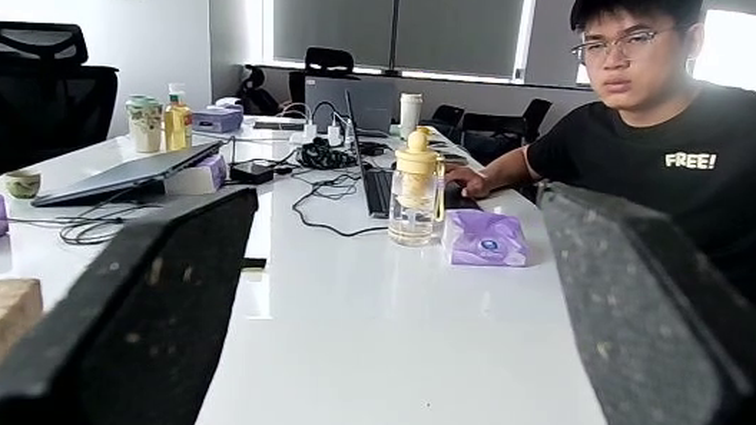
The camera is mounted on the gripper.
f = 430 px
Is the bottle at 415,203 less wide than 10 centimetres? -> yes
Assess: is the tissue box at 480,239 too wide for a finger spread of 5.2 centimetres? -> yes
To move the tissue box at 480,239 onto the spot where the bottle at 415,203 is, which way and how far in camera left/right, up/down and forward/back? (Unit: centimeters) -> 9.8 centimetres left, 5.2 centimetres up and 4.0 centimetres forward
